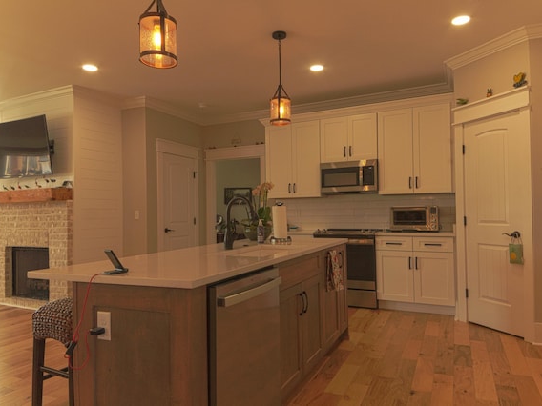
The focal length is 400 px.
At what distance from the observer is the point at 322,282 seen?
292 cm

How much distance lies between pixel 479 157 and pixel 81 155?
4422 mm

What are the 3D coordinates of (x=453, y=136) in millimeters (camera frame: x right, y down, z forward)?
(2003, -727, 4332)

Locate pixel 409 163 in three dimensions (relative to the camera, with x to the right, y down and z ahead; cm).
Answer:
(161, -46, 458)

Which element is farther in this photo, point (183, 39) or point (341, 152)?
point (341, 152)

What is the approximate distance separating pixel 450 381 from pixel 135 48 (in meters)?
3.77

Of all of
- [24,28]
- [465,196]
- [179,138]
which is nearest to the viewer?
[24,28]

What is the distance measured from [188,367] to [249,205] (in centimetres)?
154

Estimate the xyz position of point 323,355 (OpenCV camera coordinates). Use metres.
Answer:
(0.37, 1.09, 2.85)

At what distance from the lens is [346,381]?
2.66m

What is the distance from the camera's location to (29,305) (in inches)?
197

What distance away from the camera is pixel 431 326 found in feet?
12.7

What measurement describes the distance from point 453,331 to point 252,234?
2175 millimetres

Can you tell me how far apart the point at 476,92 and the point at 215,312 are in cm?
350

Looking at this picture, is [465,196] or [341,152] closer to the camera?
[465,196]

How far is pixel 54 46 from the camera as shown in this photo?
3.67 meters

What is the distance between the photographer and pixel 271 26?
329cm

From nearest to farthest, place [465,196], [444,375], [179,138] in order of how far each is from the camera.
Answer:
[444,375] < [465,196] < [179,138]

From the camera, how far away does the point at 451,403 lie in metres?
2.33

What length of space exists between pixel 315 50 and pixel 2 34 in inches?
107

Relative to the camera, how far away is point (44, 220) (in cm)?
488

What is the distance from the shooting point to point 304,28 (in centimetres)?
332

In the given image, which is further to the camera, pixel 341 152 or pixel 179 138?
pixel 179 138
